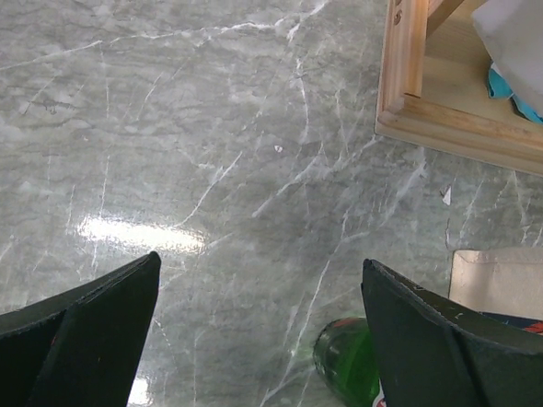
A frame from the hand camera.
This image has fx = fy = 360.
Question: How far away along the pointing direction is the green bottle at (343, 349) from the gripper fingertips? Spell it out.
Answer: One centimetre.

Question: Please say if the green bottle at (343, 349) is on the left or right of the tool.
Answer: Right.

